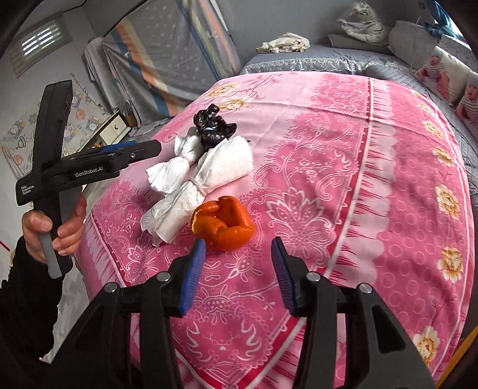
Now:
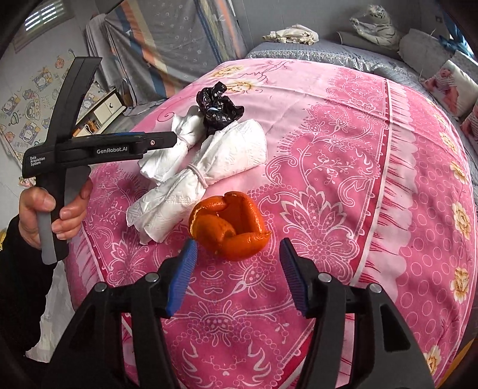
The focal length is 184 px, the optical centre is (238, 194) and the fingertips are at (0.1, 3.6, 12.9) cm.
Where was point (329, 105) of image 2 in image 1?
[312, 112]
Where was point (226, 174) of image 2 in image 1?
[220, 183]
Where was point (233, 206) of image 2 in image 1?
[225, 207]
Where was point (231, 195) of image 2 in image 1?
[222, 199]
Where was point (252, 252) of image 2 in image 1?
[241, 242]
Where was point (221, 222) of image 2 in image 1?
[216, 221]
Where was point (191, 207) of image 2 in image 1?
[192, 211]
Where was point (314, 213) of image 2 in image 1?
[295, 209]
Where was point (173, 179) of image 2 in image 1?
[177, 190]
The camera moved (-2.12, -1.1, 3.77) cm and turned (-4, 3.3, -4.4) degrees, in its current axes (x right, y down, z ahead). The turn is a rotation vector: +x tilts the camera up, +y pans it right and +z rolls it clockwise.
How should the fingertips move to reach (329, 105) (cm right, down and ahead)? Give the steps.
In image 1: (312, 112)
Lens distortion: too large to triangulate
Estimated depth ≈ 25.3 cm
Right of the camera ≈ 15.1 cm
Down from the camera ≈ -14.9 cm
From the fingertips = (right, down, depth) - fingertips = (15.1, -14.9, 25.3) - (0.1, 3.6, 12.9) = (15.0, -18.5, 12.4) cm
Between the fingers? no
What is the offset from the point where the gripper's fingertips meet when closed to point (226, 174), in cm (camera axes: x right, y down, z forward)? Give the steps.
In image 1: (220, 183)
Lens distortion: small
Corrected for the turn = (220, 183) rotated by (4, -3.3, 4.4) degrees = (210, 168)
Shift in x = 210 - 226 = -16 px
Pixels from centre = 210 - 238 = -28 px
Depth = (focal length × move right - pixels from centre × move ahead) / shift = (184 × (-2.12) - (-28) × 3.77) / (-16) = (-390.08 - (-105.56)) / (-16) = -284.52 / (-16) = 17.8 cm
Right of the camera = (x - centre x) × depth / focal length = (226 - 238) × 17.8 / 184 = -1.2 cm
Down from the camera = (y - centre y) × depth / focal length = (174 - 194) × 17.8 / 184 = -1.9 cm
From the fingertips = (right, down, depth) - fingertips = (-1.2, -1.9, 17.8) - (0.1, 3.6, 12.9) = (-1.3, -5.5, 4.9) cm
Between the fingers? no
